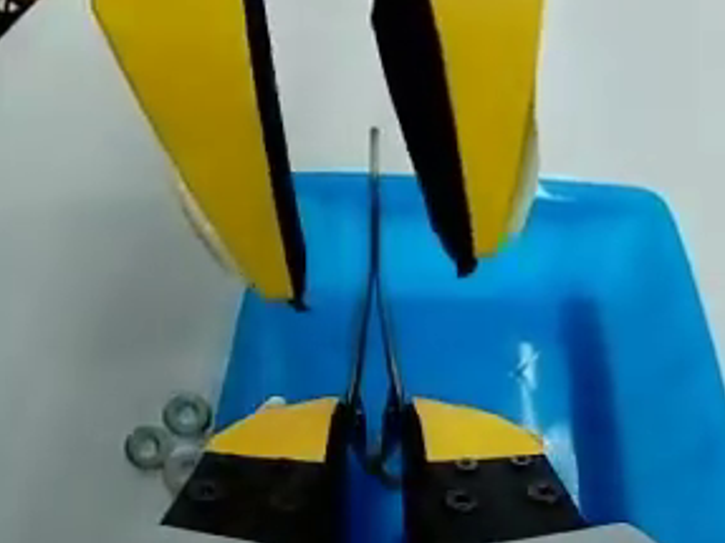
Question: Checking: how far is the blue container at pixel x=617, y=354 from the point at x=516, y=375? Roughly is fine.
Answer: about 3 centimeters

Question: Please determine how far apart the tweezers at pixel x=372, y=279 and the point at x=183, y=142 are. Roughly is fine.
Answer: about 12 centimeters

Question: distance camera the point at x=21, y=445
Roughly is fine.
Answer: about 15 centimeters

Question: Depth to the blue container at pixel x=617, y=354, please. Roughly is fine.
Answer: about 16 centimeters

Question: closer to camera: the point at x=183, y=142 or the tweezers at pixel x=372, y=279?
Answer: the point at x=183, y=142

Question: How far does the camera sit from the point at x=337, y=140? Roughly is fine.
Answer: about 24 centimeters

